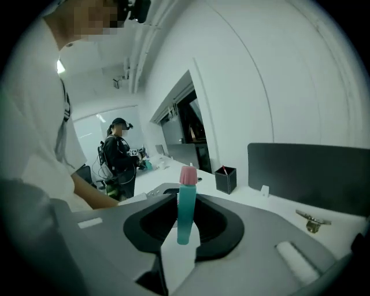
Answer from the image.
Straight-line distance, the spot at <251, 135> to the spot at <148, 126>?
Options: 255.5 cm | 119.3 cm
255.5 cm

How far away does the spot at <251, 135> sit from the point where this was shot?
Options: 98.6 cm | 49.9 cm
49.9 cm

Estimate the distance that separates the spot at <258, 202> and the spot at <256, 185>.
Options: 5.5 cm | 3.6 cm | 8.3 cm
8.3 cm

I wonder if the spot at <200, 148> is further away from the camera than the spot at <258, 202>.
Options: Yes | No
Yes

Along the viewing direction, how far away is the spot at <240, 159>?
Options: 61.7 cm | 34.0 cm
61.7 cm

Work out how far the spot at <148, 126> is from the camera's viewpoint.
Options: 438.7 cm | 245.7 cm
245.7 cm

